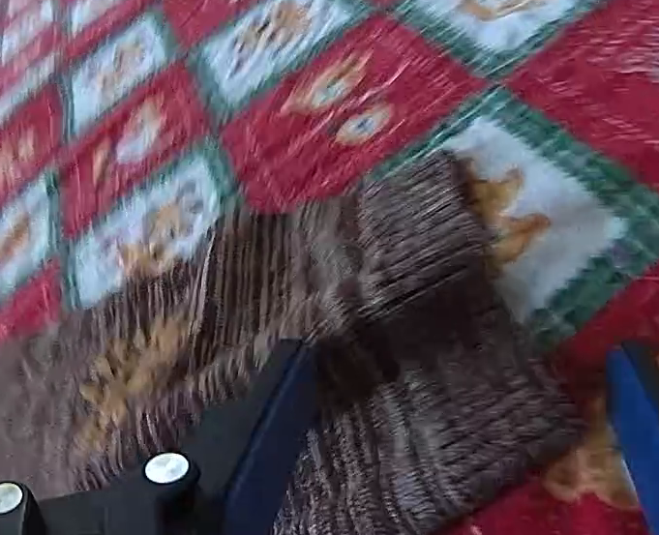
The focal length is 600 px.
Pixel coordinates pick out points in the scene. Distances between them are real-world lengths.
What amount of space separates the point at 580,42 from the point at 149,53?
28.0cm

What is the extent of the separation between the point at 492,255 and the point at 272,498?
0.334 ft

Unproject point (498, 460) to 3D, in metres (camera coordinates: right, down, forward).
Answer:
(0.036, 0.044, 0.126)

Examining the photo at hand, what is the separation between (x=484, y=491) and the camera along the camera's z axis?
0.406ft

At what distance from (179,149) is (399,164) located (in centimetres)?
12.9

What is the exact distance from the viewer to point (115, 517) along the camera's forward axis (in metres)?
0.073

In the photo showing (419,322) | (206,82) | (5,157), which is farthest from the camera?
(5,157)

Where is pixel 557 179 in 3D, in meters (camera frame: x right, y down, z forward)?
(0.069, -0.026, 0.170)

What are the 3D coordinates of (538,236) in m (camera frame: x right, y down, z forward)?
(0.060, -0.008, 0.163)

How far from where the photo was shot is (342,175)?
0.719ft

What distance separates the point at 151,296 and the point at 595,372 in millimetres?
164

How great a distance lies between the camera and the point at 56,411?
0.697ft

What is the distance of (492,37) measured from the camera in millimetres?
225

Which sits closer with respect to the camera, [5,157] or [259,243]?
[259,243]

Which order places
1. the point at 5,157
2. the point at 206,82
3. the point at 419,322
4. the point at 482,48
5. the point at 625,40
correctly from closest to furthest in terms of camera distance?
the point at 419,322, the point at 625,40, the point at 482,48, the point at 206,82, the point at 5,157

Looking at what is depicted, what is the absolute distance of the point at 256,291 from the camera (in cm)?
19.5

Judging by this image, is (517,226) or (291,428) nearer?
(291,428)

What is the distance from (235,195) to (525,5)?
148mm

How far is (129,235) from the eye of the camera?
0.263m

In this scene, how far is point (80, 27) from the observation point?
1.562 feet

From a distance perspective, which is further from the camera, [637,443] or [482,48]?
[482,48]

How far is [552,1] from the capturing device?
222 mm

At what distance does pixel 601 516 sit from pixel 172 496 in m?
0.088
